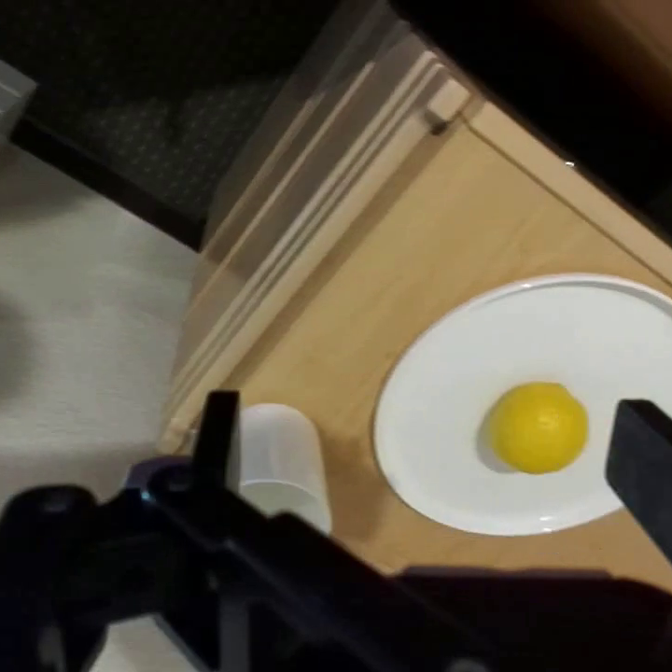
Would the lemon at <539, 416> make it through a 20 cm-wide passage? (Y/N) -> Y.
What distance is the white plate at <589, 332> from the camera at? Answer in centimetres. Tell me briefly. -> Close to 51.6 cm.
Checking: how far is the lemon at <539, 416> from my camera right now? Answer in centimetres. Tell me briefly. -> Somewhere near 50.8 cm.
